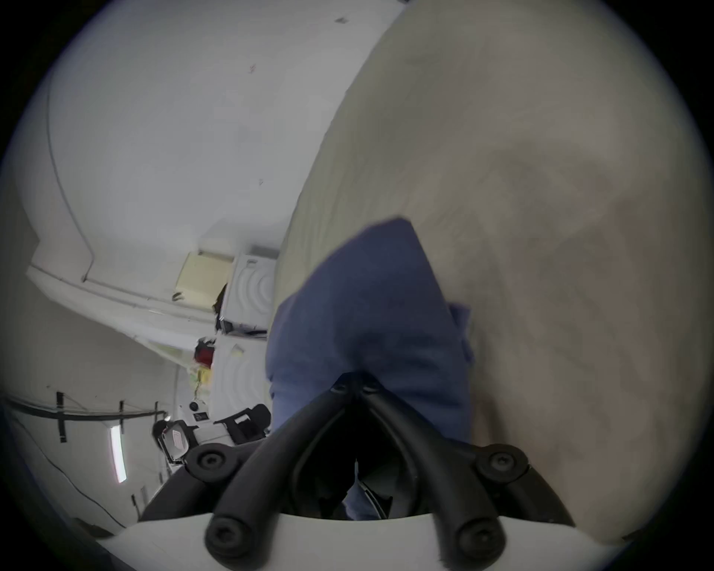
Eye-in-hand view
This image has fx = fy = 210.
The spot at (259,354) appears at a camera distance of 1.2 m.
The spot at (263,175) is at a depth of 1.0 m.
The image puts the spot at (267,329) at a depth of 1.3 m.
